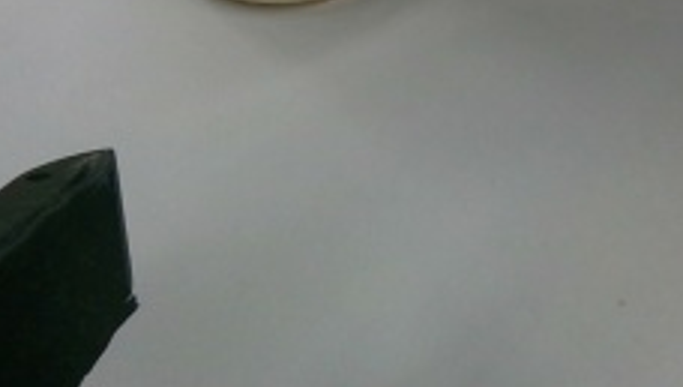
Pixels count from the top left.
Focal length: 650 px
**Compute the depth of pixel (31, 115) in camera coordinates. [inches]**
Approximately 10.0 inches.

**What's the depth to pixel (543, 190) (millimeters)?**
Maybe 220 millimeters.

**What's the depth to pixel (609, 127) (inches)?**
Roughly 9.3 inches.

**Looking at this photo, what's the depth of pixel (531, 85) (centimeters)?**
That's 25.1 centimeters.

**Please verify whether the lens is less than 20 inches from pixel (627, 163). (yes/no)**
Yes.

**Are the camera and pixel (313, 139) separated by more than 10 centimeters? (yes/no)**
Yes.

